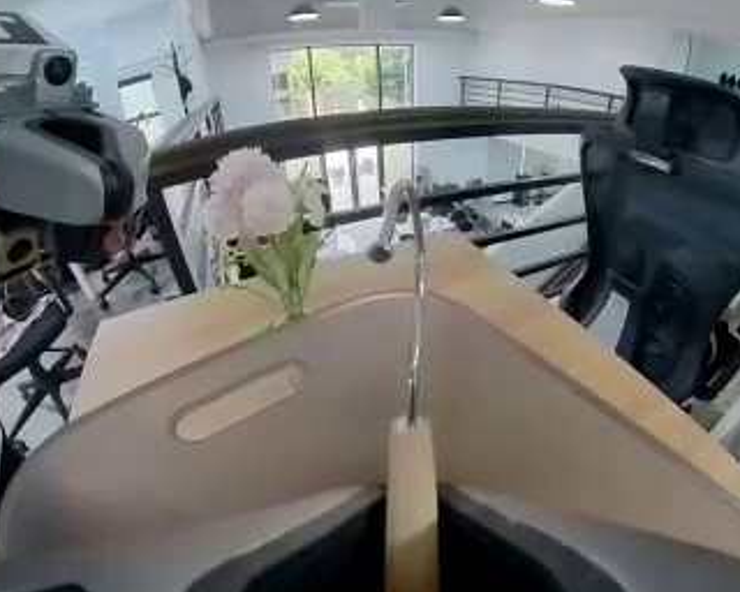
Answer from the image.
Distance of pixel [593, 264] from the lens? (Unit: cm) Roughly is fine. 86 cm
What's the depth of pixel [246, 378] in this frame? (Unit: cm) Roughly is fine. 19 cm
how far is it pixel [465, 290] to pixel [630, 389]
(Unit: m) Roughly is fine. 0.32 m
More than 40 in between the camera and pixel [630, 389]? no
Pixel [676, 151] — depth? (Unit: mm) 476 mm
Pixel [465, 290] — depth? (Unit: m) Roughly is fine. 0.62 m
